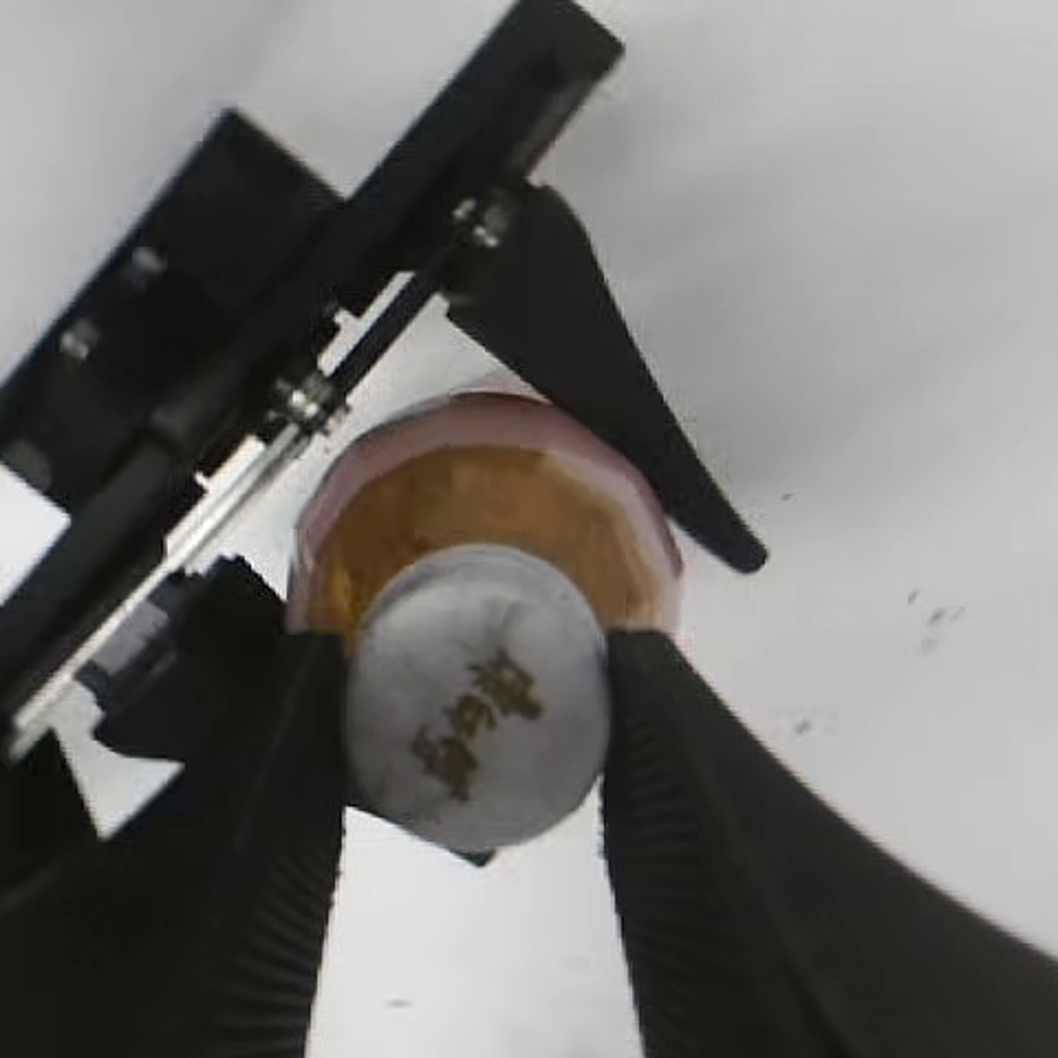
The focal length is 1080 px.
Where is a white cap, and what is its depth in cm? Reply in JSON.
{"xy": [474, 695], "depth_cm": 10.5}
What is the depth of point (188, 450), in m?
0.137
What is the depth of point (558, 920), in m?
0.336
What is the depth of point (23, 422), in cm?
14.4
